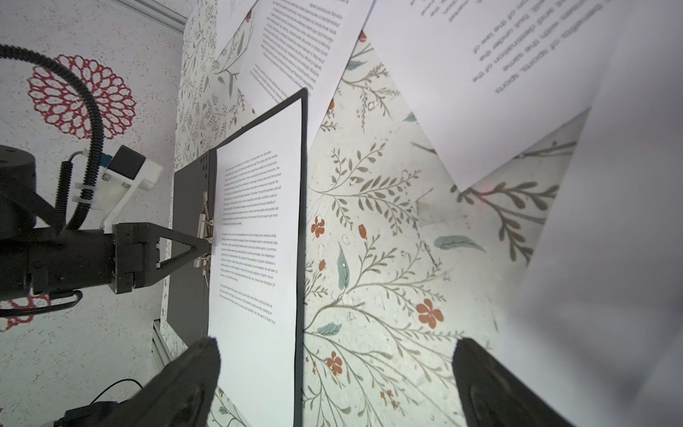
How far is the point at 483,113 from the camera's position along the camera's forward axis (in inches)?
4.86

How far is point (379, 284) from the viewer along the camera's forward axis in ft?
0.532

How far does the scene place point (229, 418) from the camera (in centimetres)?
30.7

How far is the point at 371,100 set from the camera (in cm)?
17.5

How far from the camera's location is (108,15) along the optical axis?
568 mm

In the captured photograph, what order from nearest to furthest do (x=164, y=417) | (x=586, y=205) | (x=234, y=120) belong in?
(x=164, y=417) < (x=586, y=205) < (x=234, y=120)

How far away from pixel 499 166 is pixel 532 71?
0.040 m

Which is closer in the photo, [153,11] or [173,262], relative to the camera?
[173,262]

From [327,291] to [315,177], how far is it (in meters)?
0.087

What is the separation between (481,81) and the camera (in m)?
0.125

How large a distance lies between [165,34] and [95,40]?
0.150 meters

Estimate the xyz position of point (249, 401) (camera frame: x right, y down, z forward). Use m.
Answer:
(-0.100, 0.189, 0.274)

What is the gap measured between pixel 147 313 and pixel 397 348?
74.6 centimetres

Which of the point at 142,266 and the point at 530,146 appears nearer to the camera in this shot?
the point at 530,146

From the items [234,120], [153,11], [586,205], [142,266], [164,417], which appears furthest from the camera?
[153,11]

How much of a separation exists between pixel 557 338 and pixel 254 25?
40.5 cm

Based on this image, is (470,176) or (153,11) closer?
(470,176)

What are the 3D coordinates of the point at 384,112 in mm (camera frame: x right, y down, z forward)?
(29, -63, 166)

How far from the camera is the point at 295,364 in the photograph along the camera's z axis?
0.218 meters

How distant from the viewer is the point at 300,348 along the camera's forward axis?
0.215m

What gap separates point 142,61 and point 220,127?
448 millimetres

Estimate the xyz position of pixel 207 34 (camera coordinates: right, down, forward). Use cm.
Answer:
(-25.2, -31.6, 46.6)

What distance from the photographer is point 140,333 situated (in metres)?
0.638
